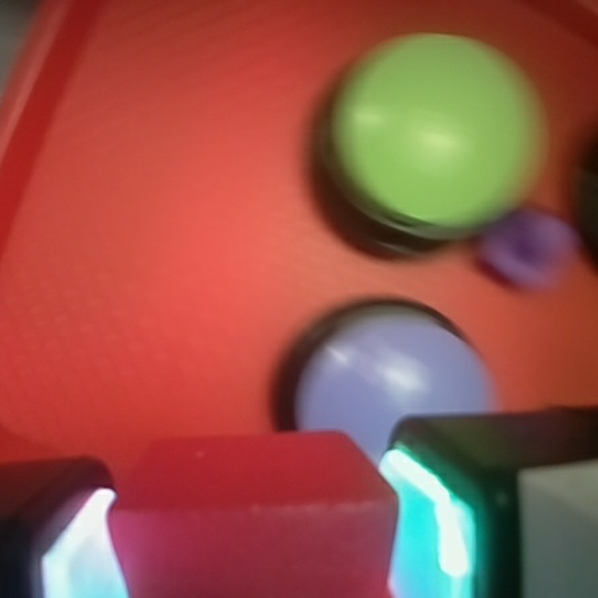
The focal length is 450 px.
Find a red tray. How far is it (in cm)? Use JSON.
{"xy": [141, 254], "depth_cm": 18.0}
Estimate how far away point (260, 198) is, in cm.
17.9
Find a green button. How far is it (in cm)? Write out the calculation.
Position in the image: (437, 120)
Edges: (437, 35), (437, 226)
Size in the image = 226 - 35 = 191 px
True size ≈ 6.5 cm
Distance from the camera = focal length · true size / size in the image = 450 · 6.5 / 191 = 15.3 cm
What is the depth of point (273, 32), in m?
0.178
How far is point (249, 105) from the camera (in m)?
0.178
